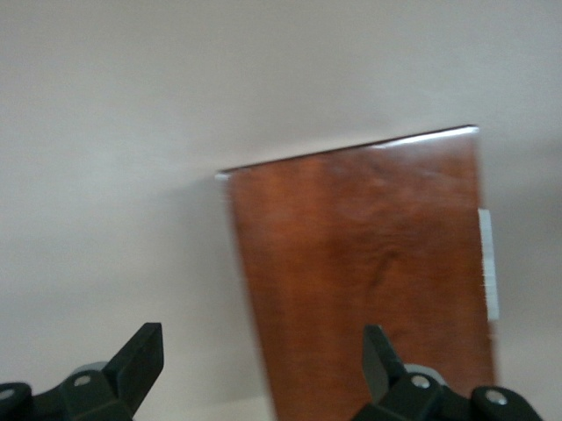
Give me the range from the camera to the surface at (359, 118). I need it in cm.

Around 54.0 cm.

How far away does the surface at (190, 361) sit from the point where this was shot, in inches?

Roughly 23.5 in.

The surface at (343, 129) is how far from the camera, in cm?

54.2 cm or so.

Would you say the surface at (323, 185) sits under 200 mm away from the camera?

No

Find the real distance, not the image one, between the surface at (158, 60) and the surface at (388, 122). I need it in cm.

About 37.1 cm, straight-line.

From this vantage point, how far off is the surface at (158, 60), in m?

The depth is 0.519 m.

